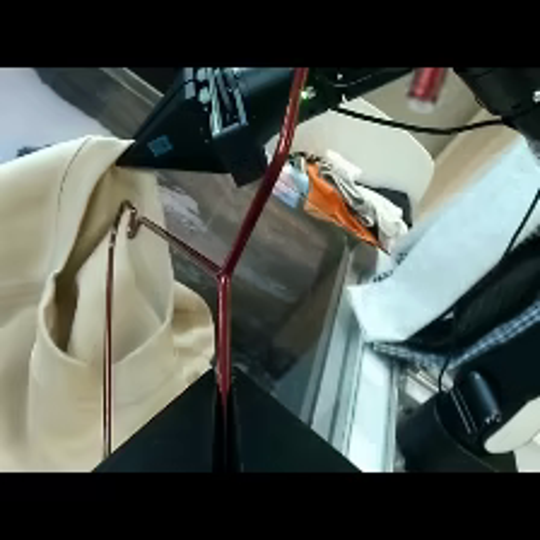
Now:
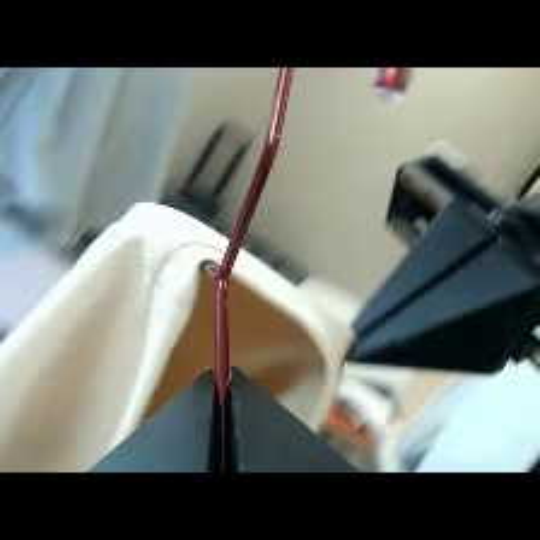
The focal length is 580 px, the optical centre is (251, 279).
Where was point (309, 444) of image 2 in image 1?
on the gripper
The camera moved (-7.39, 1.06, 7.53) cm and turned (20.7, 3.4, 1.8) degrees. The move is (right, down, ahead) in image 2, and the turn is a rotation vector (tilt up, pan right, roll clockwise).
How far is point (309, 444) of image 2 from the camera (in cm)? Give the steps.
Match in image 1: it moves with the camera, so can't triangulate
Depth: about 10.9 cm
